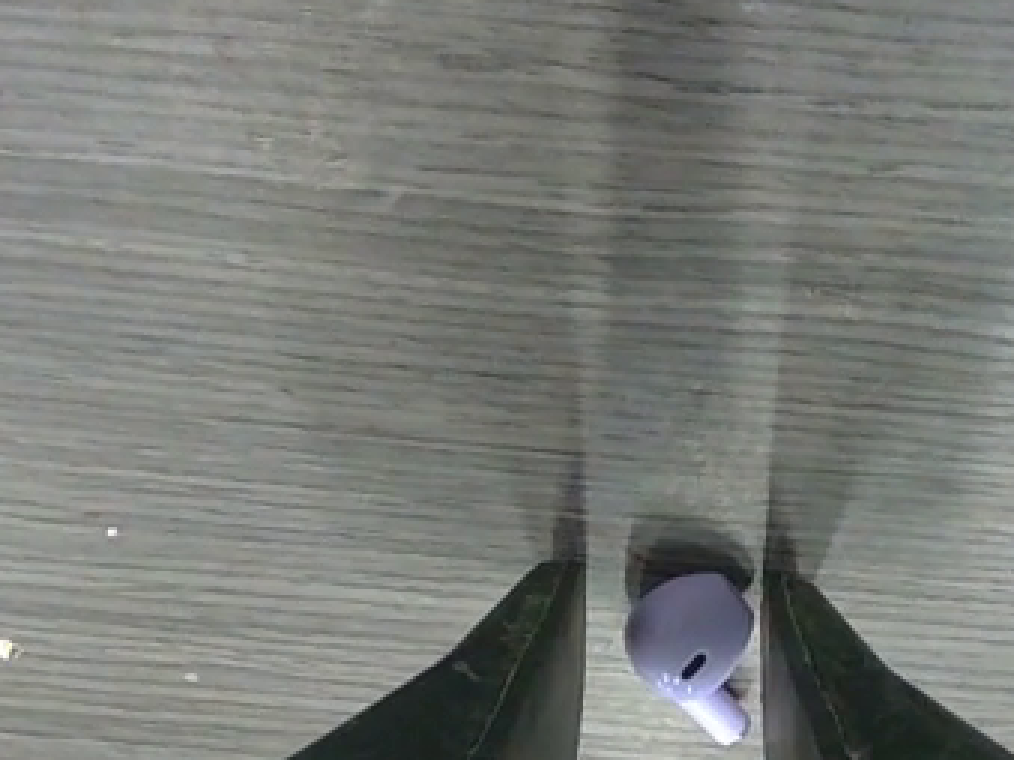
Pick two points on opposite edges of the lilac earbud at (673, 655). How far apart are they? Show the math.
Physical size ≈ 1.4 cm
Endpoints: (631, 653), (741, 659)
Size in pixels = sqrt((741 - 631)^2 + (659 - 653)^2) = 110 px
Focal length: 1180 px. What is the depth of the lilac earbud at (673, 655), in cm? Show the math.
Distance = focal length * physical size / size in pixels = 1180 * 1.4 / 110 = 15.0 cm
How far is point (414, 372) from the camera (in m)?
0.129
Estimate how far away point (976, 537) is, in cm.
14.4
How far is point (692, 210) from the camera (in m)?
0.115
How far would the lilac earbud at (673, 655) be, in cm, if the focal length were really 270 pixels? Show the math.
Distance = focal length * physical size / size in pixels = 270 * 1.4 / 110 = 3.4 cm
